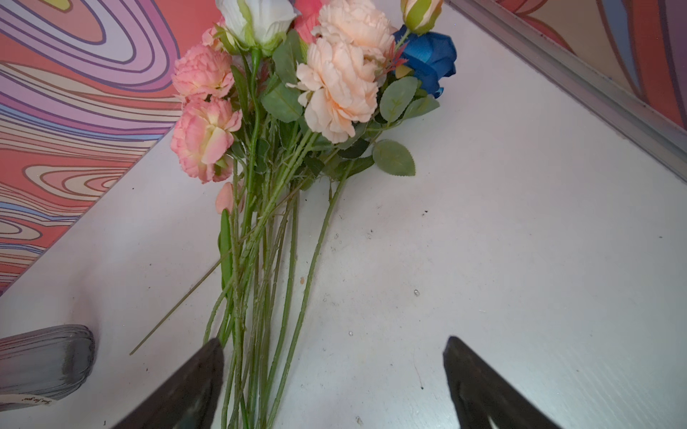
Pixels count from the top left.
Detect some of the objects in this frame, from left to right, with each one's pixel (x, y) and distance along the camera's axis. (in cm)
1. pink artificial flower: [202, 137], 21.3 cm
2. pink artificial flower: [203, 70], 22.1 cm
3. pink artificial flower: [224, 199], 32.0 cm
4. white artificial rose: [261, 23], 20.5 cm
5. peach artificial flower: [341, 89], 17.8 cm
6. peach artificial flower: [359, 23], 18.4 cm
7. blue artificial rose: [432, 56], 21.2 cm

